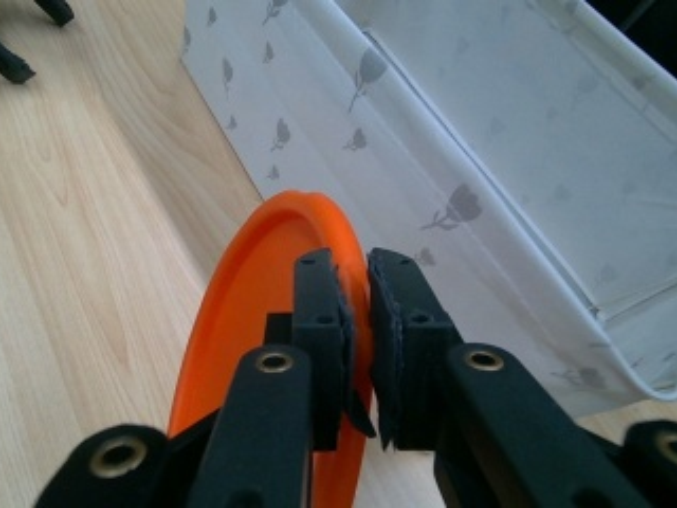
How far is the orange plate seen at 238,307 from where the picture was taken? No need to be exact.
I'd say 22cm.
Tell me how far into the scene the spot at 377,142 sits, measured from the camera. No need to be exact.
Close to 26cm.
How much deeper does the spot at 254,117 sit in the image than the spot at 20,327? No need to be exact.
Around 8cm deeper.
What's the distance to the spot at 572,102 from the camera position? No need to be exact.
Depth: 45cm.
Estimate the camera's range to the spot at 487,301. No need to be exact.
It's about 24cm away.
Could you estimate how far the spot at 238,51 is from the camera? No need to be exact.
About 36cm.
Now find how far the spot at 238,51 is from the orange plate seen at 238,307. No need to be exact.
Straight line: 24cm.
